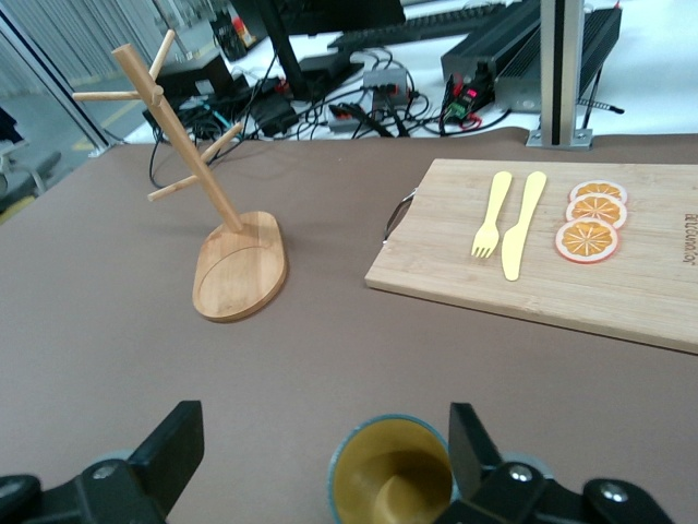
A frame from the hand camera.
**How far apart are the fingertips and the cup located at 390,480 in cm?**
21.6

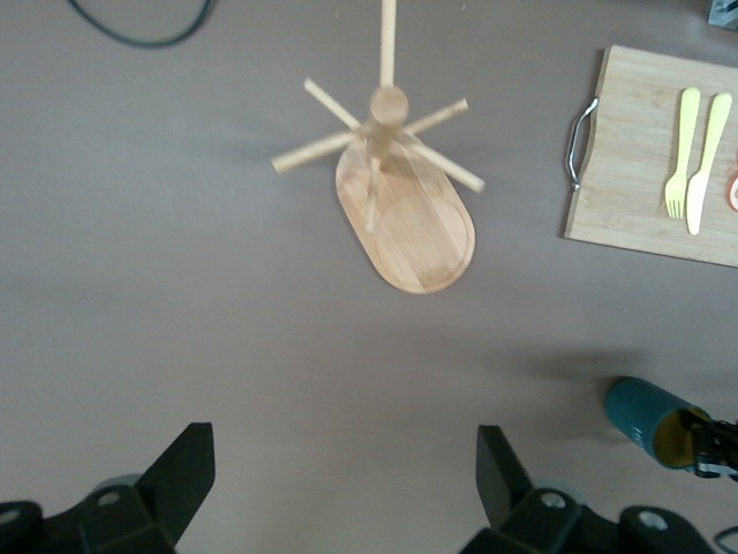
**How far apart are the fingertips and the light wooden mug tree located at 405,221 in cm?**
43.3

